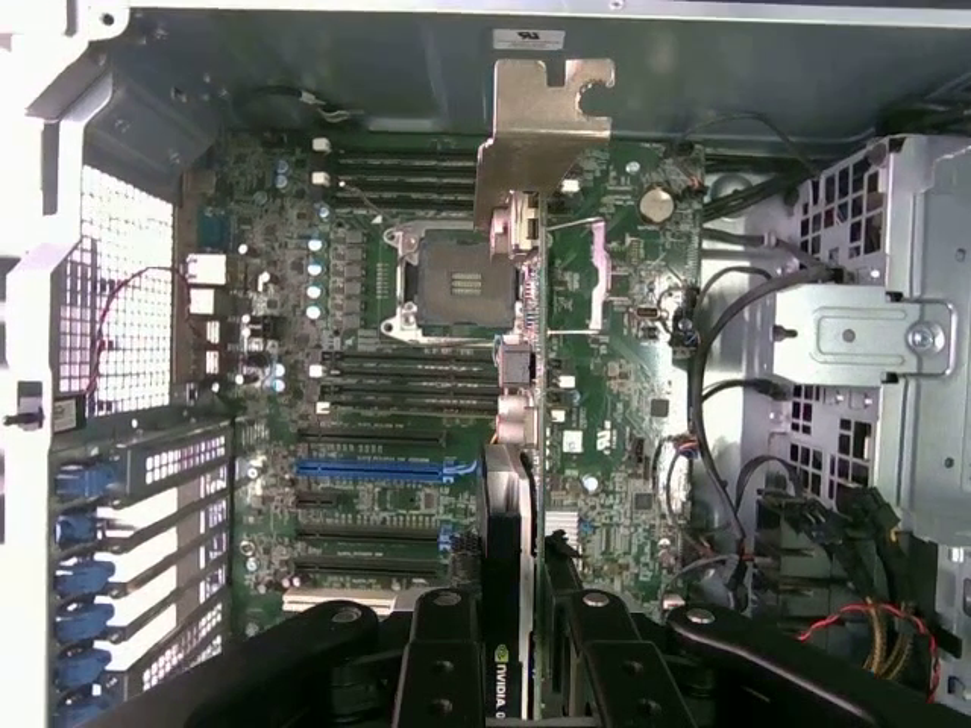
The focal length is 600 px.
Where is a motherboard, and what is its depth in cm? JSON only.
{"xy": [372, 304], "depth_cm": 36.9}
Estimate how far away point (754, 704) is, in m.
0.089
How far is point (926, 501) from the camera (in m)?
0.288
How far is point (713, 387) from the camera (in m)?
0.376
